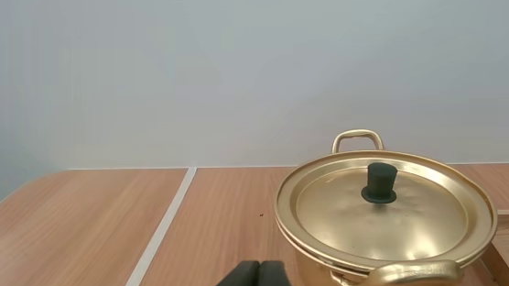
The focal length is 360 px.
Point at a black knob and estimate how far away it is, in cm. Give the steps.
Pixel: (377, 192)
Edge pixels: (378, 203), (380, 162)
Span in pixels = √((380 − 378)² + (203 − 162)²) = 41 px
Real span ≈ 3.1 cm
Distance = focal length × real span / span in pixels = 360 × 3.1 / 41 = 27.2 cm
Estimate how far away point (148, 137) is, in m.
0.480
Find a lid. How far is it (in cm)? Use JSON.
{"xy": [364, 210], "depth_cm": 26.9}
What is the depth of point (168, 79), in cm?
43.8
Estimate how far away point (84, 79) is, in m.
0.438
